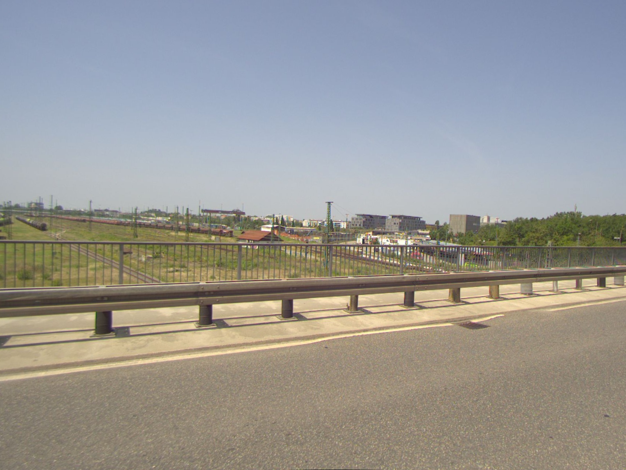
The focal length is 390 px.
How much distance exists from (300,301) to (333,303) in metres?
0.64

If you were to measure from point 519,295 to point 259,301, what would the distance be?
6.25 meters

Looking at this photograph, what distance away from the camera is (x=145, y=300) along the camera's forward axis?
531 cm

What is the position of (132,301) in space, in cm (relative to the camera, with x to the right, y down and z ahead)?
(-237, 84, 524)

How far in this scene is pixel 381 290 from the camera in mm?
7007

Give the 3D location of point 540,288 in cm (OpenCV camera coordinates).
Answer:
(622, 139, 1012)

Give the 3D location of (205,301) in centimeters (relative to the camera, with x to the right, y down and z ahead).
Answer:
(-154, 92, 566)

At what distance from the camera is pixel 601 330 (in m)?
6.20

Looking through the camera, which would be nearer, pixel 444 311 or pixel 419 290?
pixel 444 311

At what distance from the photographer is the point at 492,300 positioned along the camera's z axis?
27.6 feet

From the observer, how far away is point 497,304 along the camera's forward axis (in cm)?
806

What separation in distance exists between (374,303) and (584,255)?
14.2 meters

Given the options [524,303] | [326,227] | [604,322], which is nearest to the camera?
[604,322]

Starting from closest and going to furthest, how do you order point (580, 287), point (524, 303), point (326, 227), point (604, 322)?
point (604, 322) → point (524, 303) → point (580, 287) → point (326, 227)

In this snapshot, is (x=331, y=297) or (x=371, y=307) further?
(x=331, y=297)

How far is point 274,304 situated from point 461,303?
3.90 meters

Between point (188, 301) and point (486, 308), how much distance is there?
5.80 meters

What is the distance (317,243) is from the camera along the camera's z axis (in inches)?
382

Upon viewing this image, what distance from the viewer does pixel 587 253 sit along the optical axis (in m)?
16.9

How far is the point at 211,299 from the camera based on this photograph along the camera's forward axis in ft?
18.5

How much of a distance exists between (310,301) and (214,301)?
7.65ft

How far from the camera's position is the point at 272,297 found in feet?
20.0

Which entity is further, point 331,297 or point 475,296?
point 475,296
